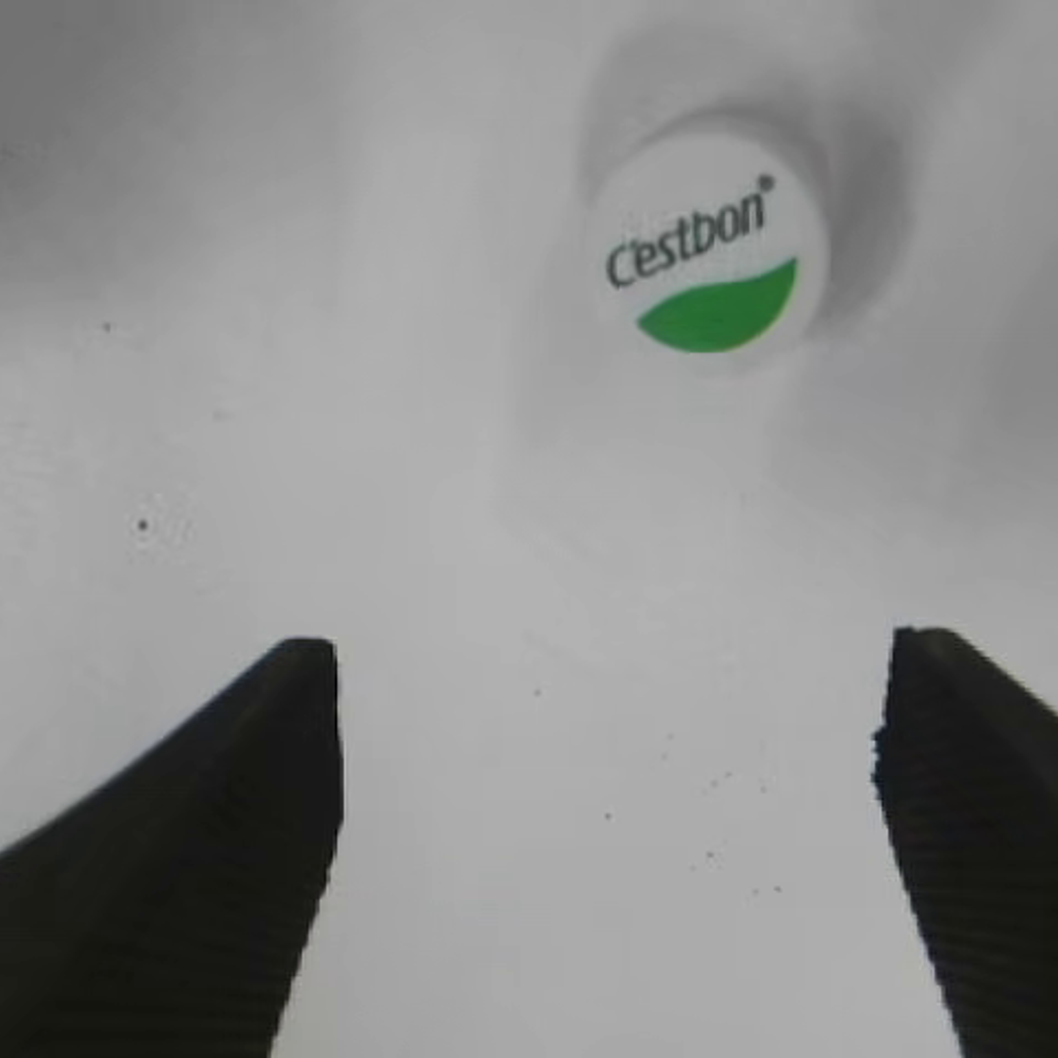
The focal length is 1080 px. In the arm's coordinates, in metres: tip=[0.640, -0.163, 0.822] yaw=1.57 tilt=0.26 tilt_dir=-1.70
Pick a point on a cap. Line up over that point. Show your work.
Cap: pixel (710, 247)
Spot straight below the gripper: (684, 549)
Gap right in the picture ≈ 0.004 m
Gap up in the picture ≈ 0.047 m
Picture right, in the arm's axes = (cos(yaw), sin(yaw)) = (cos(1.57), sin(1.57)) = (0.001, 1.000)
Picture up, in the arm's axes = (-sin(yaw), cos(yaw)) = (-1.000, 0.001)
Move = gap right × picture right + gap up × picture up = 0.004 × (0.001, 1.000) + 0.047 × (-1.000, 0.001) = (-0.047, 0.004) m
Goal = tip + move = (0.640, -0.163) + (-0.047, 0.004) = (0.593, -0.159) m
Distance to move = √((-0.047)² + 0.004²) = 0.047 m
Lined up before moving (within 0.02 m)? 0.047 ≥ 0.02, so no
